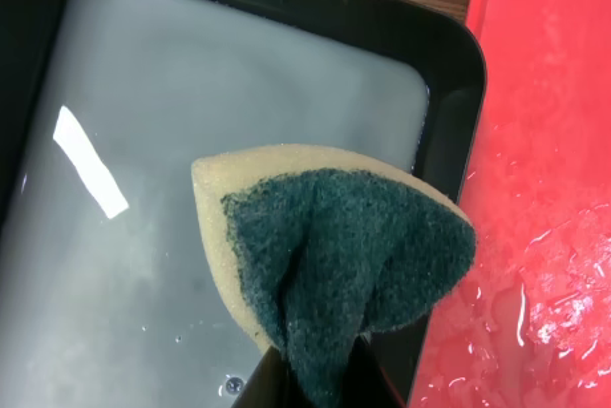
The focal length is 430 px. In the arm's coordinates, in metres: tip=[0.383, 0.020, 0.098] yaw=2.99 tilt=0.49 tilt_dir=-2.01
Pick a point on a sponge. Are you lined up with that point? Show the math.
Sponge: pixel (340, 242)
Going straight down, the gripper lands at: (317, 355)
Error right in the image ~ 0.001 m
Error up in the image ~ 0.026 m
Image right, in the arm's axes = (cos(yaw), sin(yaw)) = (cos(2.99), sin(2.99)) = (-0.989, 0.151)
Image up, in the arm's axes = (-sin(yaw), cos(yaw)) = (-0.151, -0.989)
Move = error right * image right + error up * image up = 0.001 * (-0.989, 0.151) + 0.026 * (-0.151, -0.989) = (-0.005, -0.026) m
Goal = tip + move = (0.383, 0.020) + (-0.005, -0.026) = (0.378, -0.006) m
Distance to move = sqrt((-0.005)**2 + (-0.026)**2) = 0.026 m
Lined up (within 0.02 m)? 0.026 >= 0.02, so no
